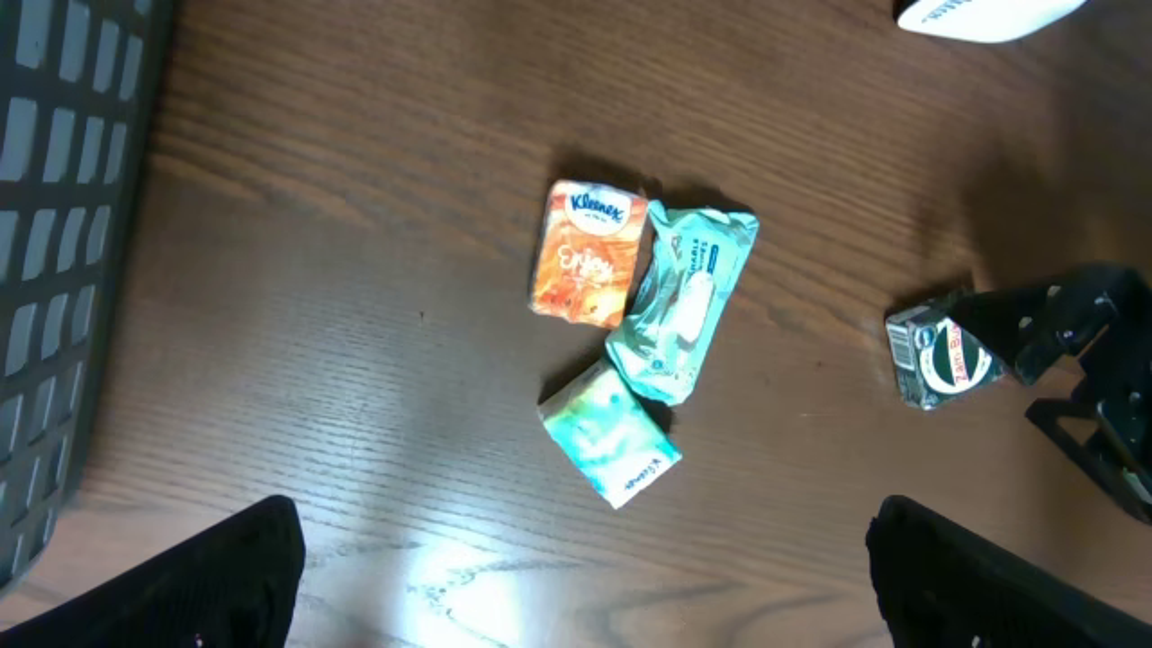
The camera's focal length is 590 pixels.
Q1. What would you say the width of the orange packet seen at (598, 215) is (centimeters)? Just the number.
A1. 5.1

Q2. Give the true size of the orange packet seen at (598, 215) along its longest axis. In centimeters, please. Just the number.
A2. 7.4

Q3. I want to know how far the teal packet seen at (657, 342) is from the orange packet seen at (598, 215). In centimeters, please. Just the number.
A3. 7.8

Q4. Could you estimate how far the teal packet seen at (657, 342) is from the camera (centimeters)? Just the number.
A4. 32.9

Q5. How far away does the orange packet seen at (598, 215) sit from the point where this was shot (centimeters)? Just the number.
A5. 31.1

